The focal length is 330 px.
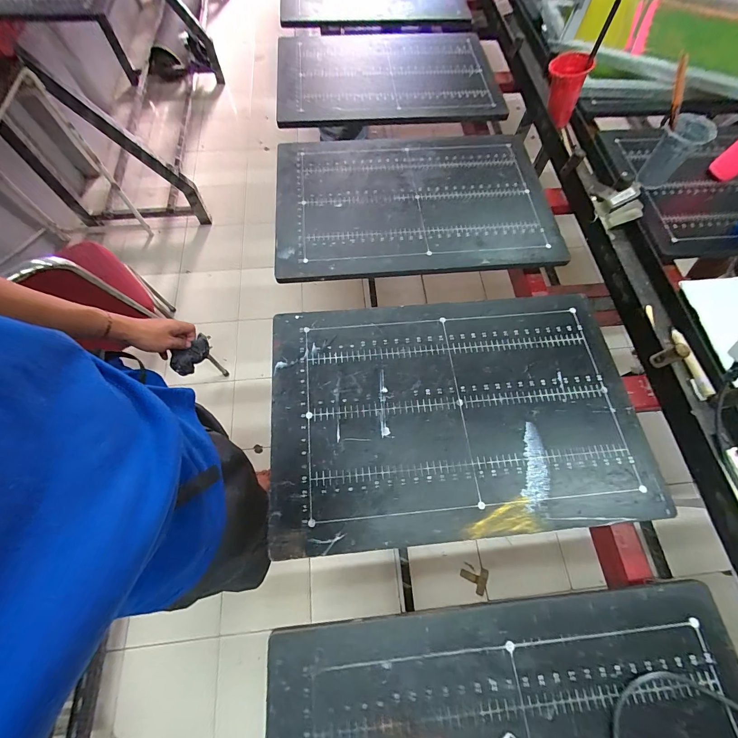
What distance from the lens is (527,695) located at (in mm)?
407

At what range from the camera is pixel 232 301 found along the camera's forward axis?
172.6cm

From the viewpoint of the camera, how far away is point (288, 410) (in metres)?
0.544

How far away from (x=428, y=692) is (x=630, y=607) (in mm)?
294

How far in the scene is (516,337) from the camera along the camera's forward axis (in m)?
0.603

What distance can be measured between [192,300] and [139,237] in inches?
25.61

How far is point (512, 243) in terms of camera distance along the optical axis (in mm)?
702

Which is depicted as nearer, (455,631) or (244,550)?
(455,631)

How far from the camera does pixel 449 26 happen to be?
1051mm

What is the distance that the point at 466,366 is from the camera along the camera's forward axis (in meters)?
0.579

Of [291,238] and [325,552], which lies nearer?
[325,552]

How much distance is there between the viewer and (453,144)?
84.6 centimetres

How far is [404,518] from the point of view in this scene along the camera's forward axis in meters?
0.482

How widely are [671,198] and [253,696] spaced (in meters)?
1.871

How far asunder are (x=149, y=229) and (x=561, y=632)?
8.103 feet

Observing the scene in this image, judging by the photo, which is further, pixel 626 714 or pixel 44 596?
pixel 626 714

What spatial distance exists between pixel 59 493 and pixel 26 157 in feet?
7.340

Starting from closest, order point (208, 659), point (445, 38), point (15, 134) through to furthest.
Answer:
point (445, 38)
point (208, 659)
point (15, 134)

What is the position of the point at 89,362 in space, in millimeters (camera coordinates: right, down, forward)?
(-301, -7, 355)

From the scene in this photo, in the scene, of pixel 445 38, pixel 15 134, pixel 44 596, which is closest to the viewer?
pixel 44 596

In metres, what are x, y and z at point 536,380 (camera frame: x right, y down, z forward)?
(0.287, 0.020, 0.566)

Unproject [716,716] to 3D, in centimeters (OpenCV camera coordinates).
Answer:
(42.4, 42.4, 40.3)

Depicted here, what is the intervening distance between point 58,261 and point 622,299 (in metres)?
1.170
